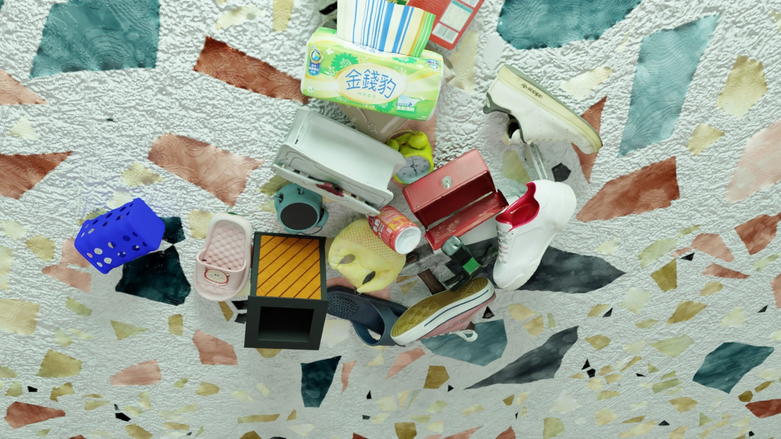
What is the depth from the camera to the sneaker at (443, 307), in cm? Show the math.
Opposite edges: (391, 335), (495, 293)
Real size parallel to the image plane ~ 23.8 cm
Size in the image = sqrt((495 - 391)**2 + (335 - 293)**2) = 112 px
Focal length ~ 560 px
Distance from the camera = focal length * real size / size in the image = 560 * 23.8 / 112 = 119.0 cm
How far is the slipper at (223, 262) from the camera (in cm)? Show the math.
Opposite edges: (229, 213), (217, 301)
Real size parallel to the image plane ~ 17.1 cm
Size in the image = sqrt((229 - 217)**2 + (301 - 213)**2) = 89 px
Distance from the camera = focal length * real size / size in the image = 560 * 17.1 / 89 = 107.6 cm
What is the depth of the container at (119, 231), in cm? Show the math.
Opposite edges: (79, 253), (158, 216)
Real size parallel to the image plane ~ 15.7 cm
Size in the image = sqrt((158 - 79)**2 + (253 - 216)**2) = 87 px
Distance from the camera = focal length * real size / size in the image = 560 * 15.7 / 87 = 101.1 cm
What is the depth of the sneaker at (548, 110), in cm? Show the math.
Opposite edges: (496, 75), (597, 151)
Real size parallel to the image plane ~ 21.6 cm
Size in the image = sqrt((597 - 496)**2 + (151 - 75)**2) = 126 px
Distance from the camera = focal length * real size / size in the image = 560 * 21.6 / 126 = 96.0 cm
